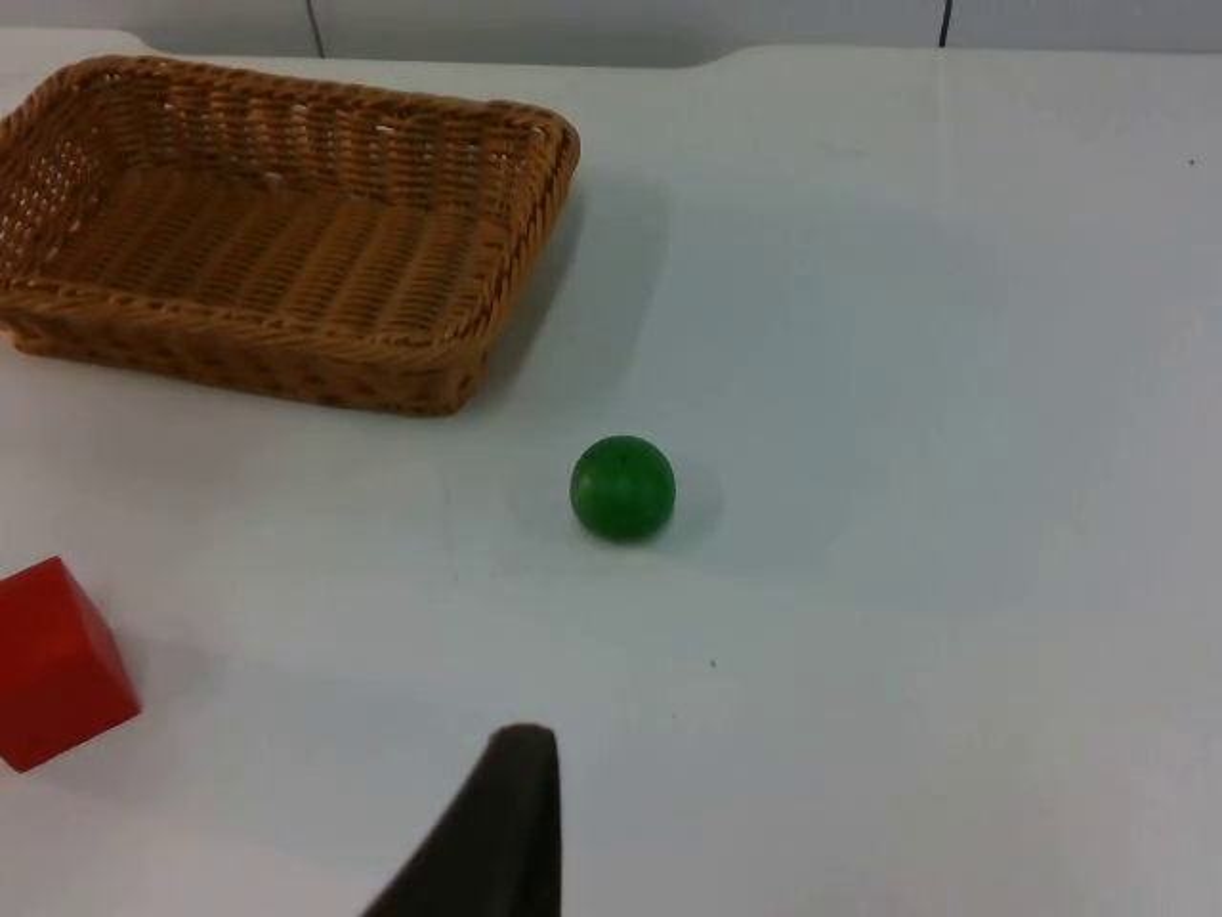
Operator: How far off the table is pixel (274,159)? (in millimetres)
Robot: 28 millimeters
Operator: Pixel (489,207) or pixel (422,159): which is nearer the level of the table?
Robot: pixel (489,207)
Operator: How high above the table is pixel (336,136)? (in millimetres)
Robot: 43 millimeters
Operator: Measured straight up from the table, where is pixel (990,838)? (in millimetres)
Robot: 0 millimeters
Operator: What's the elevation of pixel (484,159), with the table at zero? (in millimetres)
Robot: 39 millimeters
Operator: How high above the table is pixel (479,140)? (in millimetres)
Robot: 48 millimeters
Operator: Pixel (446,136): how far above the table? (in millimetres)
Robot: 48 millimeters
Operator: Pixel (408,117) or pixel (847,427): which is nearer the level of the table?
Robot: pixel (847,427)
